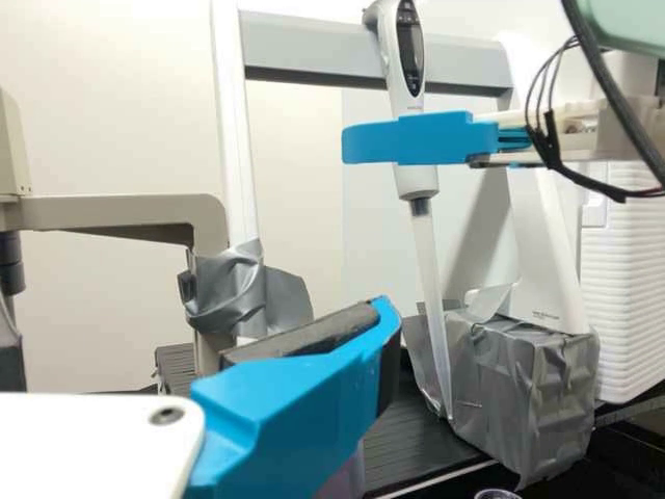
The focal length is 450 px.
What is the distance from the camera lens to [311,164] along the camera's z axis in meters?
1.030

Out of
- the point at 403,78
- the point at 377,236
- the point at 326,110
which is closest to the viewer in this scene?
the point at 403,78

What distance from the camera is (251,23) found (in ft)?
1.158

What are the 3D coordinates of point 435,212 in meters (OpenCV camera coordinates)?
(0.127, -0.046, 0.557)

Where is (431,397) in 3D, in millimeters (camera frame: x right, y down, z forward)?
(109, 163, 501)

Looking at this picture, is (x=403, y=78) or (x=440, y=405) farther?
(x=440, y=405)

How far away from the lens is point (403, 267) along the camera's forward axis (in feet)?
1.993

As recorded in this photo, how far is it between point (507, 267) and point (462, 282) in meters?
0.061

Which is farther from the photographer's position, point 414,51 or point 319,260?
point 319,260

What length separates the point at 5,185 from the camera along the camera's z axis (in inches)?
10.02

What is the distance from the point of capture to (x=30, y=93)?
31.52 inches

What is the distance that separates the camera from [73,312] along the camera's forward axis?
92.5 cm

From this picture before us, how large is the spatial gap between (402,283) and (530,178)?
24.1cm

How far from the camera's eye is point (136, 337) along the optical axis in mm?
966

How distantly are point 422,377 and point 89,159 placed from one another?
70.2 centimetres

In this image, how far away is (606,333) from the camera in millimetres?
421

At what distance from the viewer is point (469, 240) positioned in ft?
1.701

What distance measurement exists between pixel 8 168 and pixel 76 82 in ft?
2.238

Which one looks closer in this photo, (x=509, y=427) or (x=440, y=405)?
(x=509, y=427)

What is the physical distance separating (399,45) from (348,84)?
0.184 feet

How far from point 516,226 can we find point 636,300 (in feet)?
0.423

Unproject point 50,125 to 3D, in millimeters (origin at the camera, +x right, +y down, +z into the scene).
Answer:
(-498, -221, 810)

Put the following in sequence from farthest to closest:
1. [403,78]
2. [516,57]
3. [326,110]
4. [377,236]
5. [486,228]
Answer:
1. [326,110]
2. [377,236]
3. [486,228]
4. [516,57]
5. [403,78]
